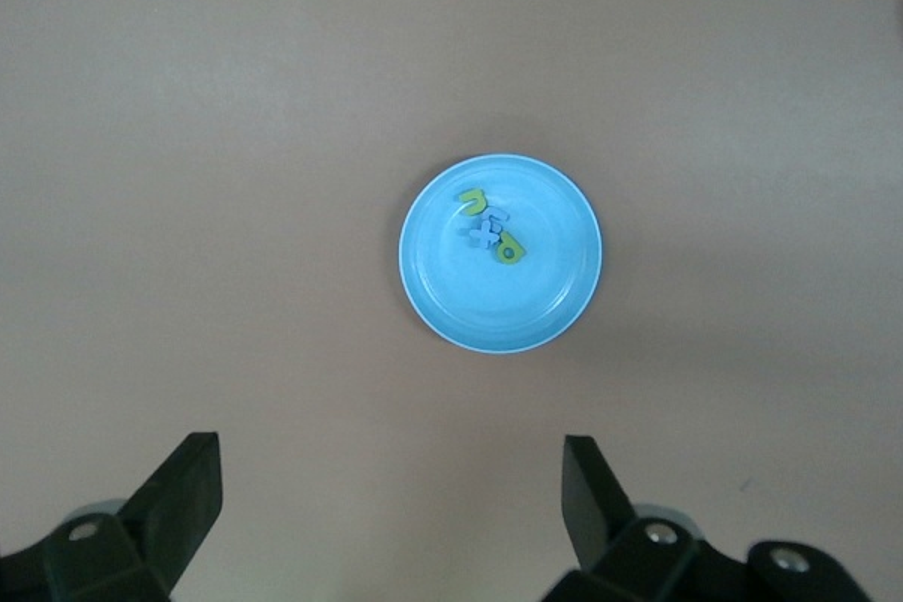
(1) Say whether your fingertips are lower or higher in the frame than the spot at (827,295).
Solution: Lower.
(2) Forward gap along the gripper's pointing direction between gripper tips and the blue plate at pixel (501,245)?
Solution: About 42.6 centimetres.
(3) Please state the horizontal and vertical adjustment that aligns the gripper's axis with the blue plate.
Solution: Right by 8.4 centimetres / up by 2.8 centimetres.
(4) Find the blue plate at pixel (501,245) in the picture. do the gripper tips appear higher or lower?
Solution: Lower.
